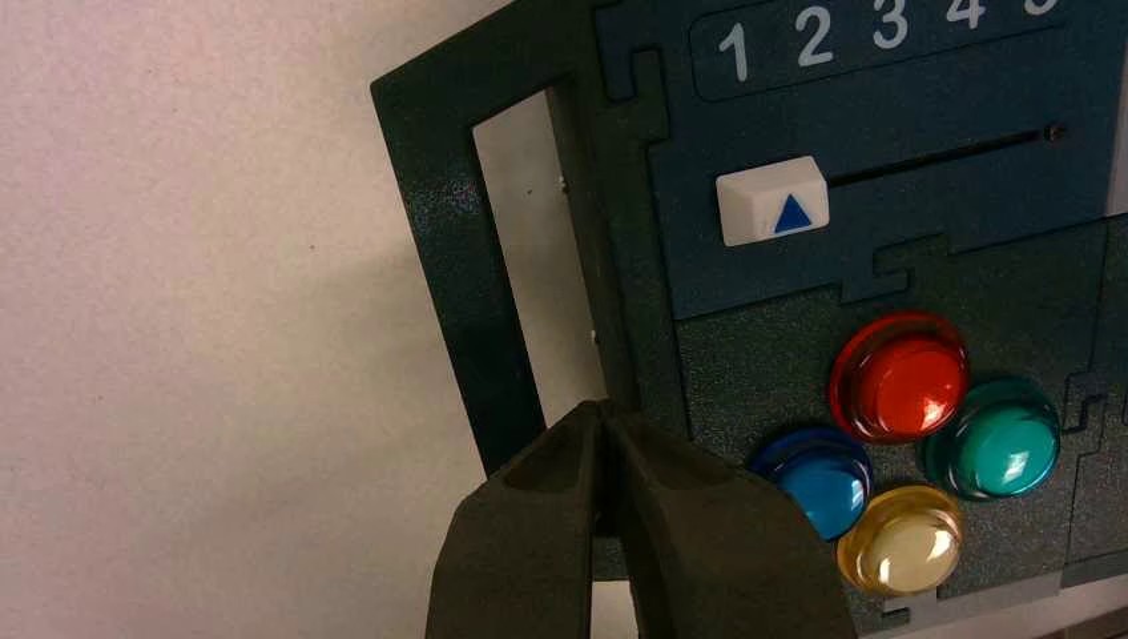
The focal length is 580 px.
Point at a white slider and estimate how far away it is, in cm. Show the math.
Pixel: (772, 203)
Endpoints: (719, 213), (828, 188)
Apparent size = √((828 - 719)² + (213 - 188)²) = 112 px
Actual size ≈ 2.0 cm
Depth = focal length · actual size / apparent size = 580 · 2.0 / 112 = 10.4 cm
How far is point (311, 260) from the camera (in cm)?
20.3
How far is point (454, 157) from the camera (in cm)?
10.6
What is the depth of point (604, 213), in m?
0.113
